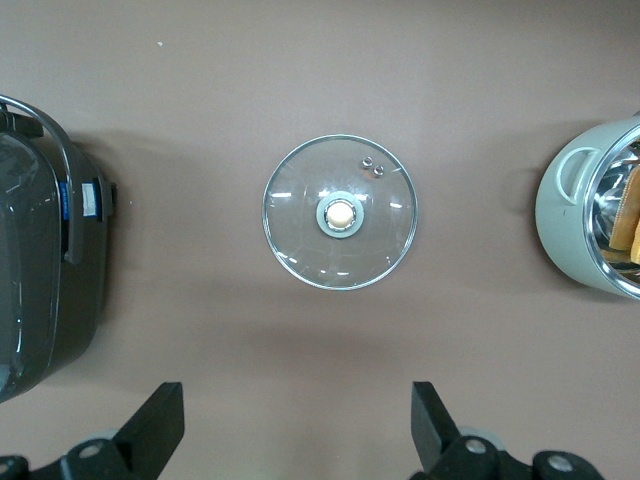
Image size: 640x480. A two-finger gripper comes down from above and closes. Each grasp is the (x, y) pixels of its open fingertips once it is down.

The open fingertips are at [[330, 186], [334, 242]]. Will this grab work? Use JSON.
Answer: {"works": true}

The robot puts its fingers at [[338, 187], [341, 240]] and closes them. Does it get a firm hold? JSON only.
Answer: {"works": true}

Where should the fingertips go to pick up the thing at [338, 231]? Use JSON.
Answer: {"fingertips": [[314, 227], [365, 200]]}

